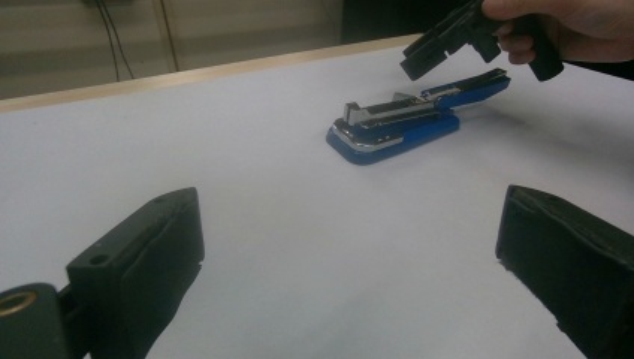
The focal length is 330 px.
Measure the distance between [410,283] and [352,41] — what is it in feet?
5.03

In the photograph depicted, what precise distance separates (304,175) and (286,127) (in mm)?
77

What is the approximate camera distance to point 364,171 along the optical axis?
0.880ft

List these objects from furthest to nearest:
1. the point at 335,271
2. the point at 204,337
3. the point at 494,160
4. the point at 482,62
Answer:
the point at 482,62, the point at 494,160, the point at 335,271, the point at 204,337

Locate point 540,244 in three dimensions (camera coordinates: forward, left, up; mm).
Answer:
(77, -53, -15)

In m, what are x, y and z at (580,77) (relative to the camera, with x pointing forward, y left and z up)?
(0.462, -0.378, 0.148)

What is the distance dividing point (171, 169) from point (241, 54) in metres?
1.45

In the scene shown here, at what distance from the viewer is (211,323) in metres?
0.16

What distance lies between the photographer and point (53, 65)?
111.5 centimetres

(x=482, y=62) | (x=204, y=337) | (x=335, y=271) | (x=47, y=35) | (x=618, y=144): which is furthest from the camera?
(x=47, y=35)

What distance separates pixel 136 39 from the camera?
125.0 centimetres

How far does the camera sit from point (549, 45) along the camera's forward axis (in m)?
0.30

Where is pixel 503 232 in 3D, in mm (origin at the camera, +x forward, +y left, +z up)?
(89, -51, -14)

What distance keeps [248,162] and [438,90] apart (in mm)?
200

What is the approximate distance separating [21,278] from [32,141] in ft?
0.53

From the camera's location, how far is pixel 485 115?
35.5 cm

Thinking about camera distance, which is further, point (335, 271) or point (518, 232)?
point (335, 271)

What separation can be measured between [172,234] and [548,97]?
0.47 m

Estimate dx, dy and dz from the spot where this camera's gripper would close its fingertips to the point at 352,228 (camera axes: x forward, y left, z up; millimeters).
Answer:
(105, -14, -25)

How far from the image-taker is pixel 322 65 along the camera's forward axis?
452 mm

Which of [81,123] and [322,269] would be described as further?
[81,123]

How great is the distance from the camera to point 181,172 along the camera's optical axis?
0.844 ft

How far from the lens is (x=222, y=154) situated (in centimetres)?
27.9

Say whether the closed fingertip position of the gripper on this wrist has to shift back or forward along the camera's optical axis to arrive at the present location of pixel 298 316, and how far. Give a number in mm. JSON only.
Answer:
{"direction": "forward", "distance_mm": 56}

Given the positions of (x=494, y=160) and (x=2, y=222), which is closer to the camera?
(x=2, y=222)

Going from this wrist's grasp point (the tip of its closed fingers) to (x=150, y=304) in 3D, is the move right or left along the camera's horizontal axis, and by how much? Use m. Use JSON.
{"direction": "left", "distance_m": 0.045}

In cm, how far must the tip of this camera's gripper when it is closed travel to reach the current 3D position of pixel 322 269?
9.1
